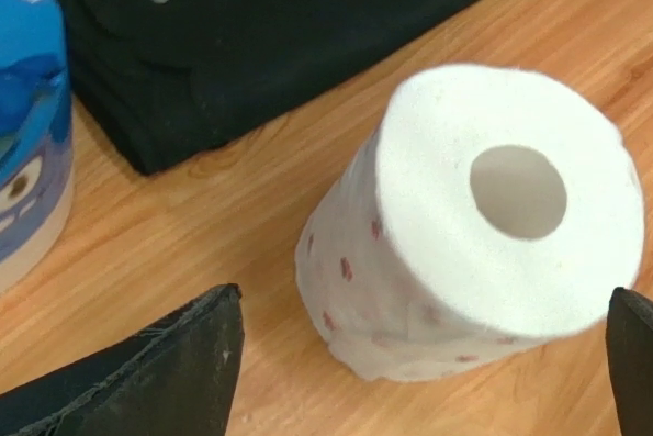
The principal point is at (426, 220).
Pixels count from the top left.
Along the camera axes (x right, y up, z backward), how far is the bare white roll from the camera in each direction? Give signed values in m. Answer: (0.016, -0.001, -0.243)
